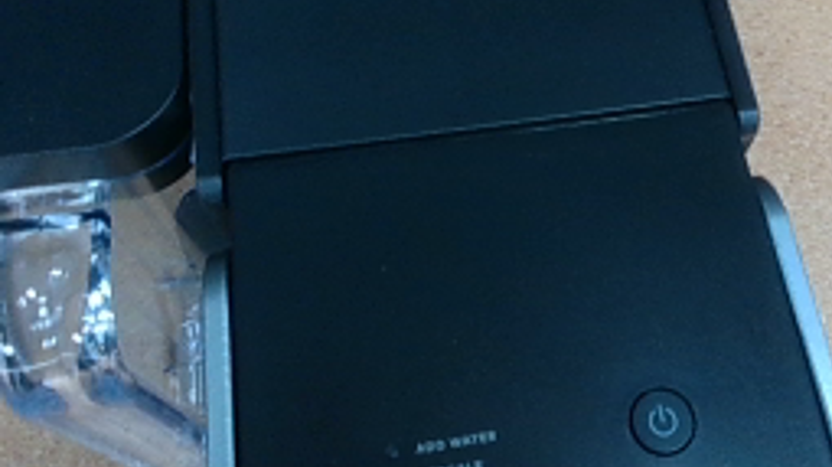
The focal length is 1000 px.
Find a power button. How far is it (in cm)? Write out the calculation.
Position in the image: (660, 413)
Endpoints: (639, 398), (687, 446)
Size in pixels = √((687 − 639)² + (446 − 398)²) = 68 px
Real size ≈ 1.2 cm
Depth = focal length × real size / size in pixels = 1000 × 1.2 / 68 = 17.6 cm
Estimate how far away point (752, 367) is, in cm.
19.3
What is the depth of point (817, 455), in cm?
18.7
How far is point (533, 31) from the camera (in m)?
0.22
